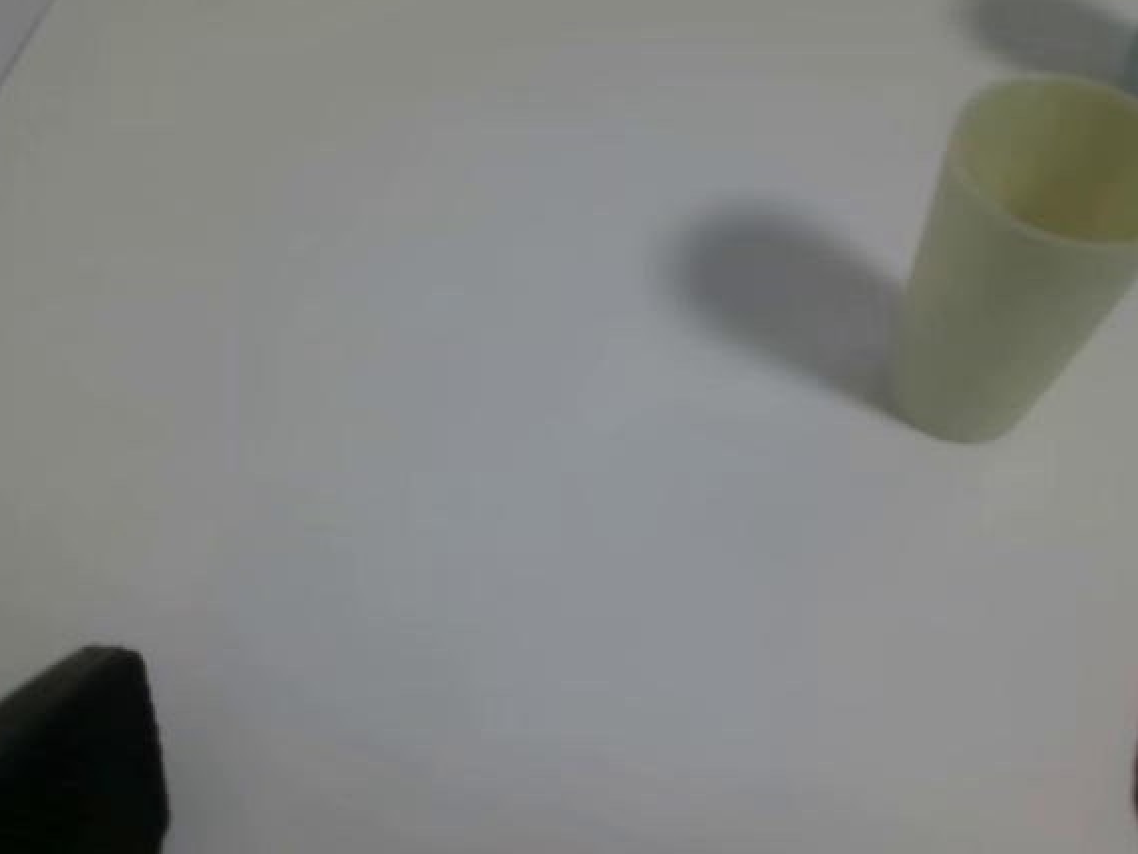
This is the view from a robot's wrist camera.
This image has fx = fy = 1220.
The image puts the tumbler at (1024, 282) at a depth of 32 centimeters.
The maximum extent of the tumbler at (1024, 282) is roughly 11 centimeters.
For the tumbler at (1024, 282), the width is 6 centimeters.
